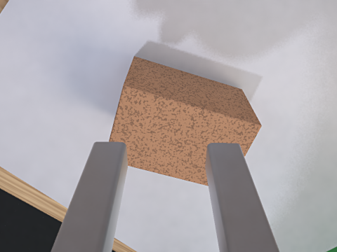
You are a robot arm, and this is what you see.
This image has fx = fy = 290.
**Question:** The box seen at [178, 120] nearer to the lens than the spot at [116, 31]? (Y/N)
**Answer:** Y

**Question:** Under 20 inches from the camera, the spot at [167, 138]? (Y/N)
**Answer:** Y

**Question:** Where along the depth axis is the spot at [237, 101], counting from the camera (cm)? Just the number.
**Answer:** 21.3

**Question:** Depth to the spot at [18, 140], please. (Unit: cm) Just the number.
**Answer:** 26.7

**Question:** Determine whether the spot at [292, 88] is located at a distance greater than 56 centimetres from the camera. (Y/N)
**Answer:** N

